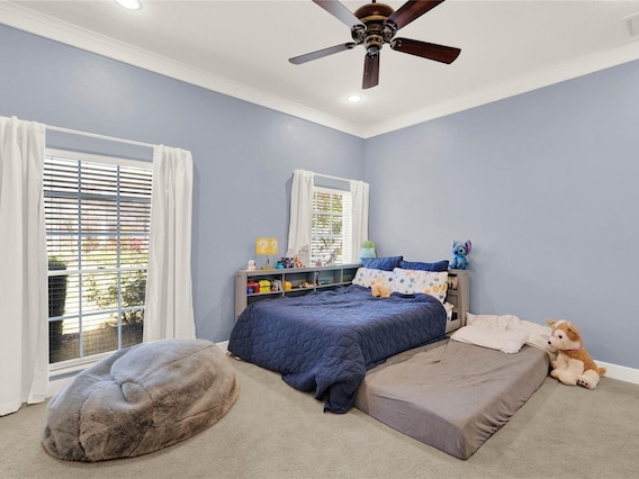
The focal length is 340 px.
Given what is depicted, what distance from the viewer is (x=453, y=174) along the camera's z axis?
412cm

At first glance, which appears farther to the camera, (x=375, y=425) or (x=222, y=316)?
(x=222, y=316)

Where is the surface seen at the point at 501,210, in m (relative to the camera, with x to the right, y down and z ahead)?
(2.03, -0.32, 3.70)

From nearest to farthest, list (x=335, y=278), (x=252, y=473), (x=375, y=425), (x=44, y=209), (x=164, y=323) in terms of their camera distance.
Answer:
(x=252, y=473)
(x=375, y=425)
(x=44, y=209)
(x=164, y=323)
(x=335, y=278)

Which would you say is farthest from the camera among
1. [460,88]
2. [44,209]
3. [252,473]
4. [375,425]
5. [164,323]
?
[460,88]

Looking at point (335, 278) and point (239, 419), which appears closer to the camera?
point (239, 419)

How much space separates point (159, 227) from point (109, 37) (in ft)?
5.45

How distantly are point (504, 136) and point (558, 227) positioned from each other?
1.15 meters

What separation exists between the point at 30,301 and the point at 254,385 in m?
1.78

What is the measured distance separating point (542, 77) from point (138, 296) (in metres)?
4.54

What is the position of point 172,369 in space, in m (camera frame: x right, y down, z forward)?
(-0.94, 0.83, 2.18)

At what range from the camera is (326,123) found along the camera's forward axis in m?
4.64

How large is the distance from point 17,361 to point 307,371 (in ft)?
6.85

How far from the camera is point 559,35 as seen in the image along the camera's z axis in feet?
9.04

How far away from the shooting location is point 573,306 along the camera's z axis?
3171mm

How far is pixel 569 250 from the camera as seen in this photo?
3195 millimetres

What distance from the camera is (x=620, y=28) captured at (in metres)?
2.64

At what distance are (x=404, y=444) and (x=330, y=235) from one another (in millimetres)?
3109

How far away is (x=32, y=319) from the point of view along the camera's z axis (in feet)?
8.38

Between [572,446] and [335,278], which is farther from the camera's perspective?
[335,278]

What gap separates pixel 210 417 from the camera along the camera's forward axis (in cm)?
221

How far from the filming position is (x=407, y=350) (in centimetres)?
298

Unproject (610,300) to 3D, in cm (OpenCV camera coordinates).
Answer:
(262, 55, 296)
